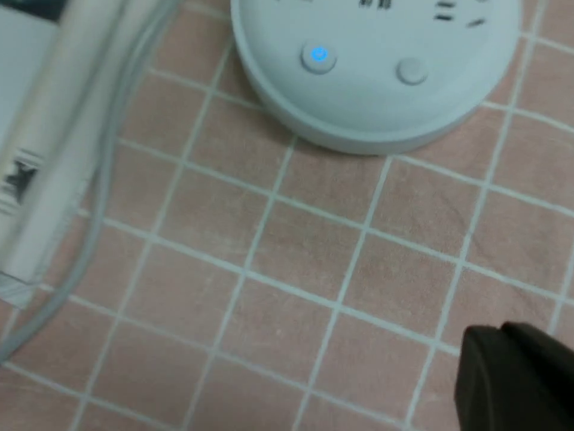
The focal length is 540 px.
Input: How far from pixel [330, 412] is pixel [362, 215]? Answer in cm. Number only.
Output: 9
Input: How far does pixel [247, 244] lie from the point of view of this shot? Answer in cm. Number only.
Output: 26
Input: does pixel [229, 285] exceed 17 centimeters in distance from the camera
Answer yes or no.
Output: yes
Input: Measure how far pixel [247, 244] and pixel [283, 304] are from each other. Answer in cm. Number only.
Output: 3
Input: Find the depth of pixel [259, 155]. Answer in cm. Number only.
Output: 27
